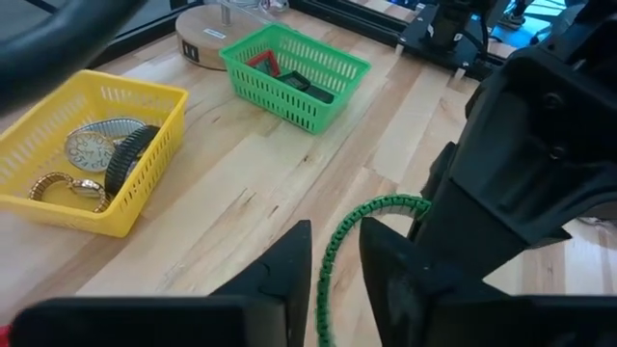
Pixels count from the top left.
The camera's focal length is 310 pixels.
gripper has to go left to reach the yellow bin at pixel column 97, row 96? Yes.
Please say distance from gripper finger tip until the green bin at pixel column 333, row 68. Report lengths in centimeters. The green bin at pixel column 333, row 68 sits 34.0 centimeters from the gripper's fingertips.
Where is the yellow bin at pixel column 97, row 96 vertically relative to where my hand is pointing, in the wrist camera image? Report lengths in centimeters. The up/down move of the end effector in its own frame that lines it up with the yellow bin at pixel column 97, row 96 is 2.4 centimeters up.
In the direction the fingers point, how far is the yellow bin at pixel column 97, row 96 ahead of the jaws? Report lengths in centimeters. The forward offset of the yellow bin at pixel column 97, row 96 from the gripper's fingertips along the approach axis is 22.6 centimeters.
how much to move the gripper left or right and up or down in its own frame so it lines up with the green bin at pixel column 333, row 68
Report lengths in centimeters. The alignment correction needed for the green bin at pixel column 333, row 68 in the gripper's own frame is 1.8 centimeters right and 4.8 centimeters up.
